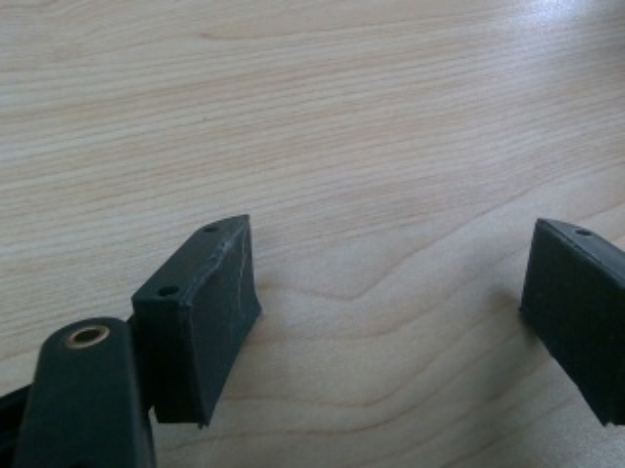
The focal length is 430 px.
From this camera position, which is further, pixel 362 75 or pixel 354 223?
pixel 362 75

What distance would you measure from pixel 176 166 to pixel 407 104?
0.241 feet

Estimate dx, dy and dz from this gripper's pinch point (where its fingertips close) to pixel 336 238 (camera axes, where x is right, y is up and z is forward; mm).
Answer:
(-13, 6, 1)

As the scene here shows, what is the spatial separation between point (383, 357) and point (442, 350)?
0.55 inches

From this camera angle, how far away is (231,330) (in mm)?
82

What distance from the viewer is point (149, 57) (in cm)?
15.3

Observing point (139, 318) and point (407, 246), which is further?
point (407, 246)

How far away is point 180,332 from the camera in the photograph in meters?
0.07

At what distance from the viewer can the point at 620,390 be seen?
57 millimetres

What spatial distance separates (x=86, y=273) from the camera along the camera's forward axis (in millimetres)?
115

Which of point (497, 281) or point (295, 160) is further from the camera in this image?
point (295, 160)

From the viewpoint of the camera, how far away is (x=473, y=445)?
8.7cm

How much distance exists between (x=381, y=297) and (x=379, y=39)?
96 millimetres

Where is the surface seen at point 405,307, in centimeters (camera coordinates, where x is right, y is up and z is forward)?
(2.3, -1.8, 10.3)

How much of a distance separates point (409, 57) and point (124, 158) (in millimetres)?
98

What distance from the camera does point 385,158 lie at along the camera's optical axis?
12.4 cm

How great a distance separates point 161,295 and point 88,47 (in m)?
0.13

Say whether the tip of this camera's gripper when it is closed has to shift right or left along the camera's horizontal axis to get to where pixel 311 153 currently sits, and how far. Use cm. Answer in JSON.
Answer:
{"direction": "left", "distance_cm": 2.0}

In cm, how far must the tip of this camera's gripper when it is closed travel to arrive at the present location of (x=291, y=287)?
2.6

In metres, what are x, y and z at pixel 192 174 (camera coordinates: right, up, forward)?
(-0.035, 0.017, 0.127)

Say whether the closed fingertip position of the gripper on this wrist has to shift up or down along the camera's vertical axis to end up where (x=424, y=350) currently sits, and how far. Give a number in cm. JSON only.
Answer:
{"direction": "down", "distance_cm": 2.0}

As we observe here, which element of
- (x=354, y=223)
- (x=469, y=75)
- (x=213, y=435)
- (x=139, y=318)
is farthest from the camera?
(x=469, y=75)

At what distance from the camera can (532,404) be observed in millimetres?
90

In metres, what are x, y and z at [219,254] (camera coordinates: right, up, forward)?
(-0.017, -0.004, 0.079)

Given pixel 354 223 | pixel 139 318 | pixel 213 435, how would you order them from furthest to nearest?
pixel 354 223
pixel 213 435
pixel 139 318

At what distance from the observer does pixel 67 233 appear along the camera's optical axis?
4.77 inches

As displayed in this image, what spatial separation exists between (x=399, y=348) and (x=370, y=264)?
0.02 m
